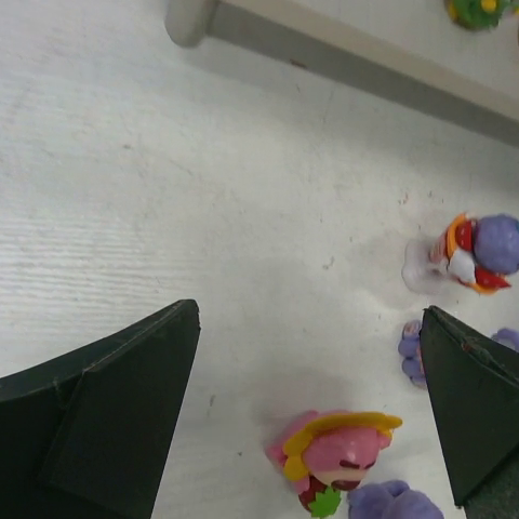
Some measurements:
My fingers vs the pink figurine located at column 325, row 453: how far apart, left to right? Answer: right by 0.7 centimetres
fingers to the purple bunny located at column 390, row 500 how far Answer: 13.6 centimetres
For this image, determine the depth of the pink figurine located at column 325, row 453. Answer: 18.7 centimetres
